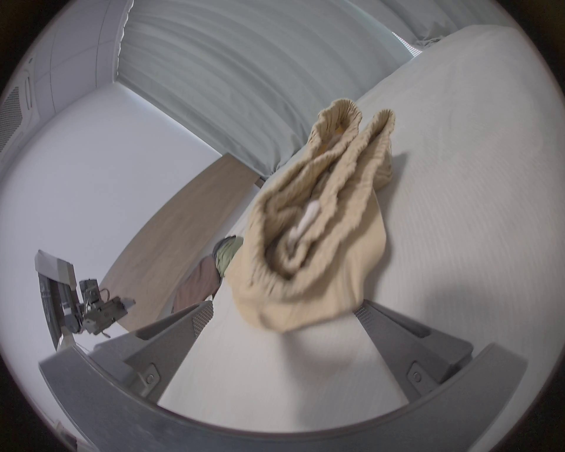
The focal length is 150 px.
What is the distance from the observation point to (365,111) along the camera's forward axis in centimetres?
32.6

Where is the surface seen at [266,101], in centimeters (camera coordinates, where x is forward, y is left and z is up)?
(86.7, 10.1, 85.8)

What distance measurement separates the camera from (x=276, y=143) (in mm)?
1107

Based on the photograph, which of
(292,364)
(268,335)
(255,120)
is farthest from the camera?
(255,120)

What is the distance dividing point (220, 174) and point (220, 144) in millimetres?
329

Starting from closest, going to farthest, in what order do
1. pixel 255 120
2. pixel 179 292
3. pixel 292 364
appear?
pixel 292 364 < pixel 179 292 < pixel 255 120

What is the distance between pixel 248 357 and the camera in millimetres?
113

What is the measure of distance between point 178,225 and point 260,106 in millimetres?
986

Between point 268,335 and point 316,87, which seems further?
point 316,87

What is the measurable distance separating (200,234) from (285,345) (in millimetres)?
989

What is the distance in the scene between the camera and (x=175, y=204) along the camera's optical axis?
2.959 ft

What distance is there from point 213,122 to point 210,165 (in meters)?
0.387

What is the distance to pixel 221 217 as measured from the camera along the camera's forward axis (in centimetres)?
104.9

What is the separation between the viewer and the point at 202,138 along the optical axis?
1.211 m

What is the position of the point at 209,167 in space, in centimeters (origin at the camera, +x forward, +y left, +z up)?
(113.4, 59.4, 48.6)

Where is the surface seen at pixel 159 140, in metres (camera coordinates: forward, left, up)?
(1.007, 1.071, 0.754)

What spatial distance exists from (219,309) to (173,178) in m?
1.153

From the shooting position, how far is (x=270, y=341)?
109 mm

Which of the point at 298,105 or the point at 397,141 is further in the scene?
the point at 298,105

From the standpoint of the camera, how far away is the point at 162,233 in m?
0.797

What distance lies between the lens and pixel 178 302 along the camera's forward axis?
0.392 meters

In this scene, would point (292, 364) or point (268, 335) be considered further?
point (268, 335)

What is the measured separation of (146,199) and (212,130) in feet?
2.642
